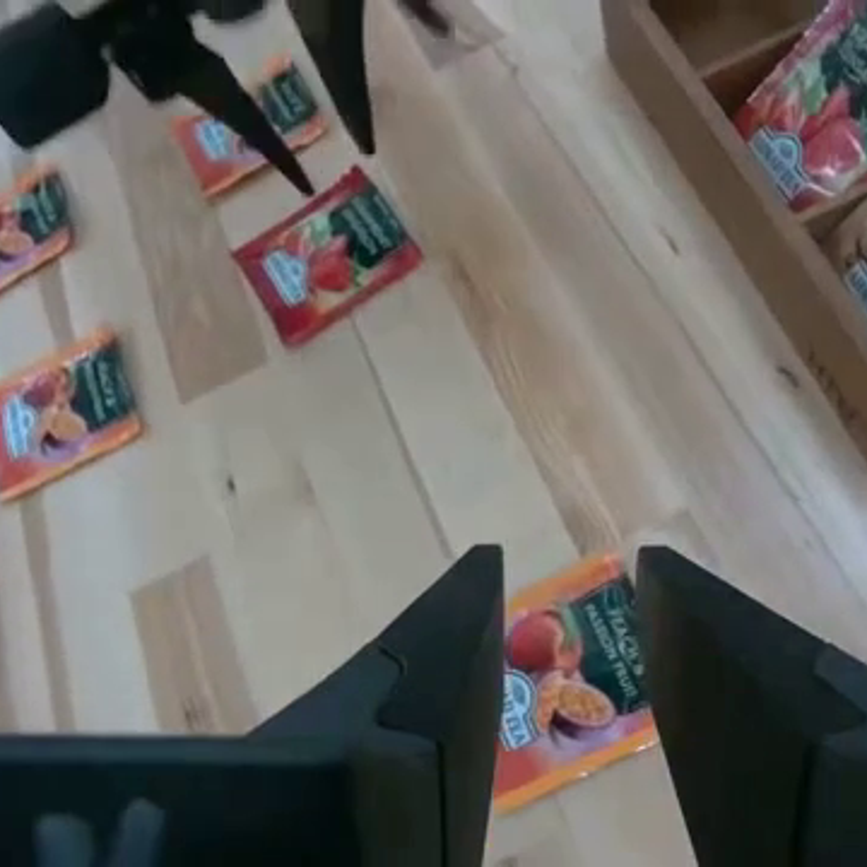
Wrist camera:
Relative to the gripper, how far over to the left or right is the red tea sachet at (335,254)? 3.4 in to the left
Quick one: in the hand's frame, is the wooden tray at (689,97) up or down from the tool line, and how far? 2.9 in up
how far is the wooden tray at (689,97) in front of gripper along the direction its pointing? 9.2 in
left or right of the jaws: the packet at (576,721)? right
